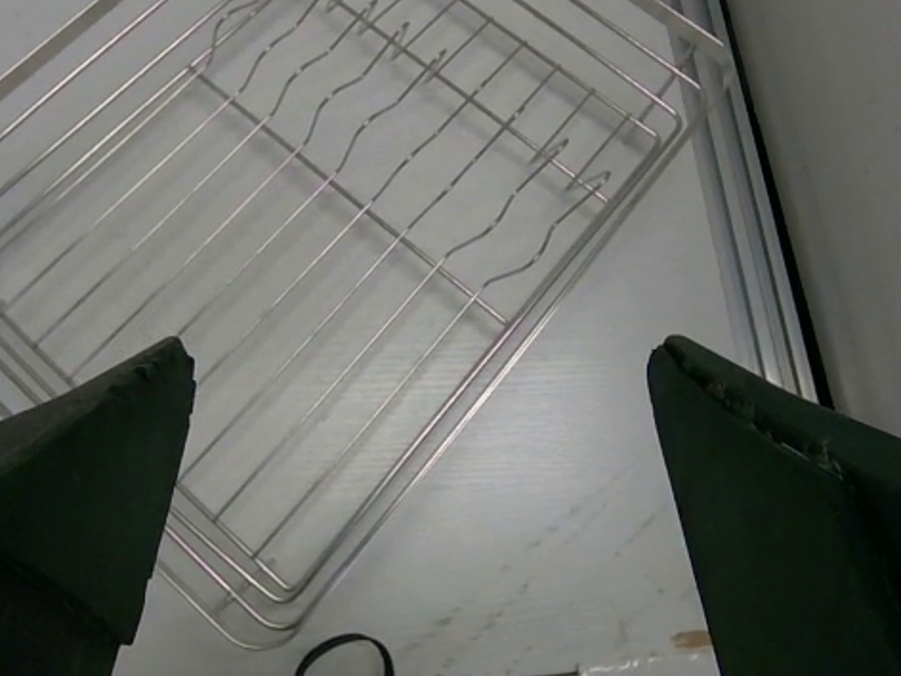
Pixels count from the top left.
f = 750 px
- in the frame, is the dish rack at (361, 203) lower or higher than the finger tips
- higher
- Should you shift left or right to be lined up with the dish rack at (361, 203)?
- left
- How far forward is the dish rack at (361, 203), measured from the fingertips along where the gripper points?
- around 266 mm
